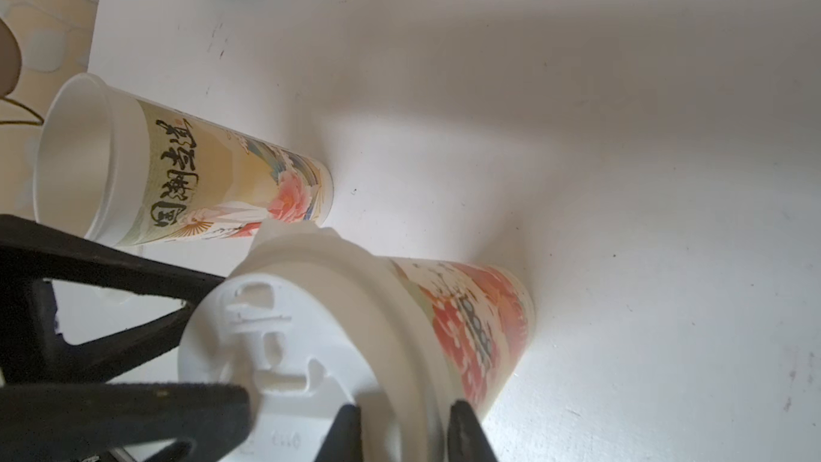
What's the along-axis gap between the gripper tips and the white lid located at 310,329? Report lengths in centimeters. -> 2.0 cm.
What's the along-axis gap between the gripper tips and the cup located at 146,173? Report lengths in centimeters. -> 12.0 cm.
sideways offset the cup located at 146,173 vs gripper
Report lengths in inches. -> 5.0 in to the left.
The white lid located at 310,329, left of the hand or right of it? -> Left.
